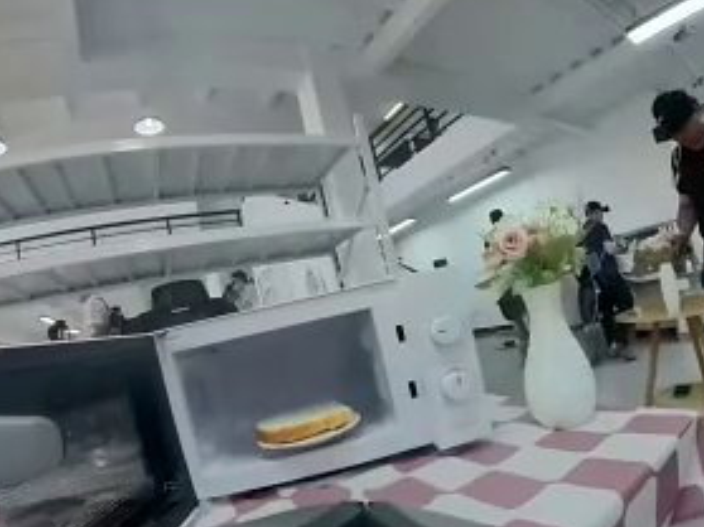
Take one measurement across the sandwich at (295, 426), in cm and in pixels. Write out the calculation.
Real size: about 13.0 cm
Edge pixels: (259, 438), (349, 411)
Size in the image = sqrt((349 - 259)^2 + (438 - 411)^2) = 94 px
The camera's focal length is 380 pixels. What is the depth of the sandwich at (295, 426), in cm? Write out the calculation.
Distance = focal length * real size / size in the image = 380 * 13.0 / 94 = 52.6 cm
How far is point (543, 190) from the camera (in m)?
4.16
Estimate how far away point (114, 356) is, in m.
0.37
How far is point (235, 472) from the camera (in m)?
0.48
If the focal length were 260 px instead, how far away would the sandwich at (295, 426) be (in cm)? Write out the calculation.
Distance = focal length * real size / size in the image = 260 * 13.0 / 94 = 36.0 cm
